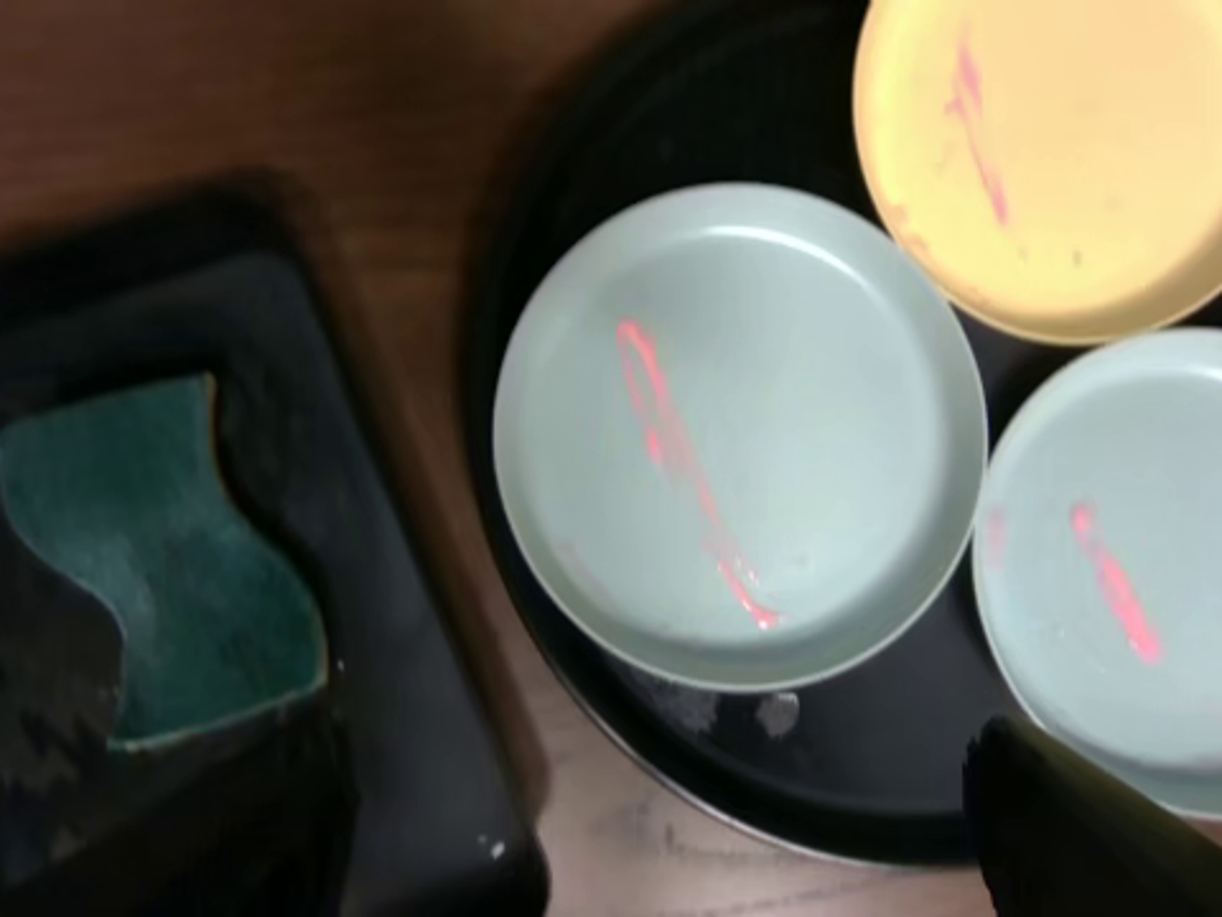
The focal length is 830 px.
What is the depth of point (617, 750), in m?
0.31
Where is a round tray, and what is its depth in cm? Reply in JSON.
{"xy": [823, 765], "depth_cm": 31.8}
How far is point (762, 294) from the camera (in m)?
0.33
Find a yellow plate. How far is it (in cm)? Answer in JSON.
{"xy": [1083, 128], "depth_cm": 33.7}
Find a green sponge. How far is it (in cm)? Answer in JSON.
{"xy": [123, 510], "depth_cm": 26.5}
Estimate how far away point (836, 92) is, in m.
0.34
